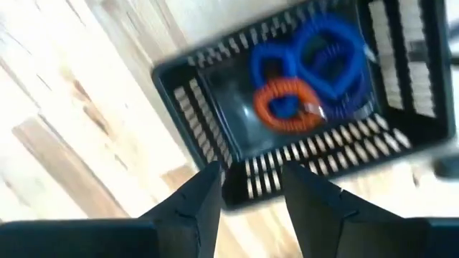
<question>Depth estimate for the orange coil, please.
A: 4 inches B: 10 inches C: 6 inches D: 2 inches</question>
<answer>C</answer>
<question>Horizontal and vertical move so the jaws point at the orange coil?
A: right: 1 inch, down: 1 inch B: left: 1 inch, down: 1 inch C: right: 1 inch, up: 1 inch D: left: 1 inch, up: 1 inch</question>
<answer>C</answer>
